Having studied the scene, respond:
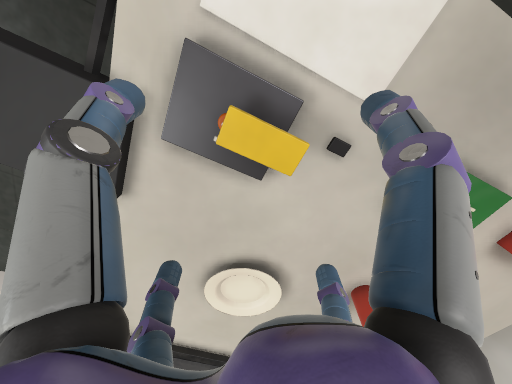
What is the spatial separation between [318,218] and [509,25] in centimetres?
35.0

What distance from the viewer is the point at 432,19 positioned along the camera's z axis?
249 millimetres

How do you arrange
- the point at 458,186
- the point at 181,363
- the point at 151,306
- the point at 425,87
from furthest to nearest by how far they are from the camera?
the point at 181,363 > the point at 425,87 > the point at 151,306 > the point at 458,186

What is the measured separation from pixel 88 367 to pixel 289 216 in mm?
376

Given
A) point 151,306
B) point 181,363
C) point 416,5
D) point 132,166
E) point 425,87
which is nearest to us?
point 151,306

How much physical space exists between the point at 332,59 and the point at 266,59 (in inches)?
3.36

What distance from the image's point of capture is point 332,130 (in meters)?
0.318

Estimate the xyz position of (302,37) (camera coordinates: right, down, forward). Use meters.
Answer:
(0.058, -0.192, 0.258)

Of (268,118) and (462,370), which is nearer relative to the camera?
(462,370)

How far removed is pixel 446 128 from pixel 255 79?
29.9cm

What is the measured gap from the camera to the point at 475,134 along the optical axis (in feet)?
1.053

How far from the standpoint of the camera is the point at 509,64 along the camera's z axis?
27.5 centimetres

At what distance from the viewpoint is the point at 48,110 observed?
0.281 meters

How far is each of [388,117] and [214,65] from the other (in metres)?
0.222

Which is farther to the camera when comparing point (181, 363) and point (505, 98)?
point (181, 363)

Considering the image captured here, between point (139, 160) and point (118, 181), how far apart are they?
0.048 m

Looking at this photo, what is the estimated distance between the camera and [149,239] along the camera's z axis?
0.431 m

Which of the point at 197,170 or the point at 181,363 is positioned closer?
the point at 197,170

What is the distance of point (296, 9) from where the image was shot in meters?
0.245

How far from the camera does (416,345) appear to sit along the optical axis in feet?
0.140

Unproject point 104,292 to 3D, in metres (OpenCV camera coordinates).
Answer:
(-0.036, 0.024, 0.049)

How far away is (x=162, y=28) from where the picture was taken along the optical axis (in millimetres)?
256

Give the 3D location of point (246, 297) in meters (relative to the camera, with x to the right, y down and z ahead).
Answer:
(-0.023, 0.259, 0.510)
